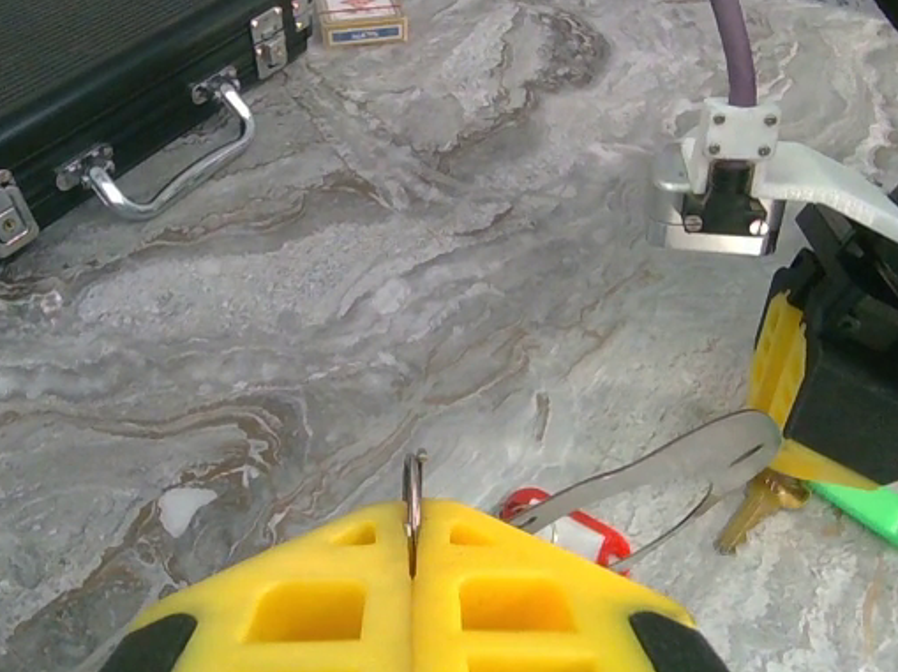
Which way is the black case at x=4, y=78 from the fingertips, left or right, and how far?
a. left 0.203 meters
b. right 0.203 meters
a.
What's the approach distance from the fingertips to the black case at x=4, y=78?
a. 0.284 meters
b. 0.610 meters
a.
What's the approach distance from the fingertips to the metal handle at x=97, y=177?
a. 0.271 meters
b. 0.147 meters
a.
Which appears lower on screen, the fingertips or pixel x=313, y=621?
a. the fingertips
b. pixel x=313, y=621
b.
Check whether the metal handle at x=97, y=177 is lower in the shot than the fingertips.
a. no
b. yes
a.
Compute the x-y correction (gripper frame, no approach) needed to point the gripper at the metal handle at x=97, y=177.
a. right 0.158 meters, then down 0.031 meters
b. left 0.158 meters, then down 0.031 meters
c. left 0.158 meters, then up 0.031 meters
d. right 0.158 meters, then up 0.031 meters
b.
